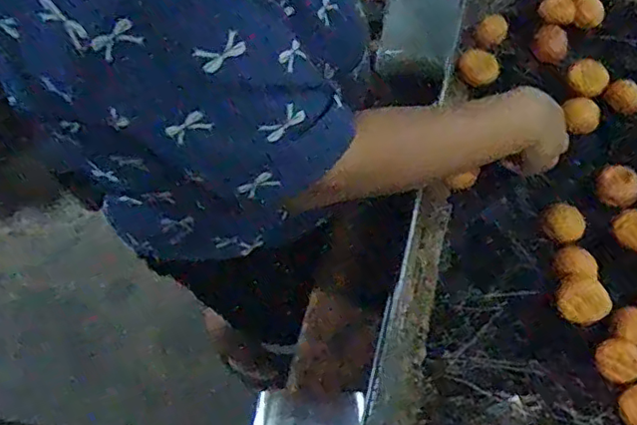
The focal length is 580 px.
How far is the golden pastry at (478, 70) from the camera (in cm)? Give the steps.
Opposite edges: (457, 67), (500, 67)
Actual size ≈ 5.7 cm
Apparent size = 500 − 457 = 43 px
Distance from the camera = focal length × actual size / apparent size = 580 × 5.7 / 43 = 76.9 cm
